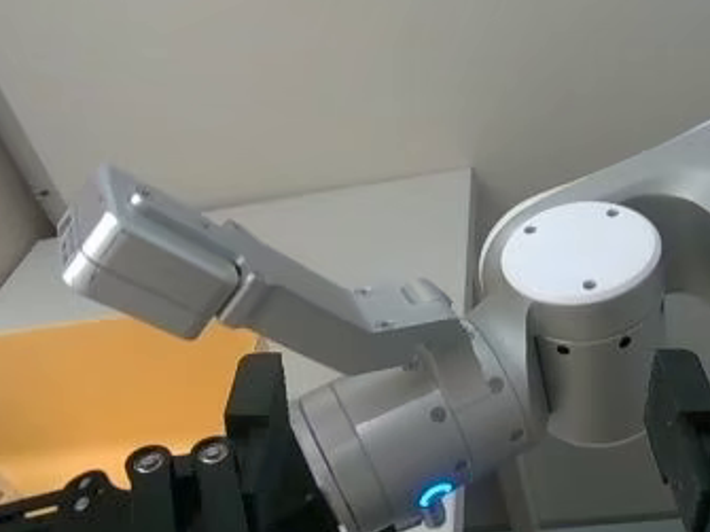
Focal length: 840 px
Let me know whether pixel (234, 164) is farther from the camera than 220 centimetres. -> no
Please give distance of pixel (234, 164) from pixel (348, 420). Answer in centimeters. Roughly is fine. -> approximately 72 centimetres
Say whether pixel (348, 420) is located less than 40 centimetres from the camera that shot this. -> yes
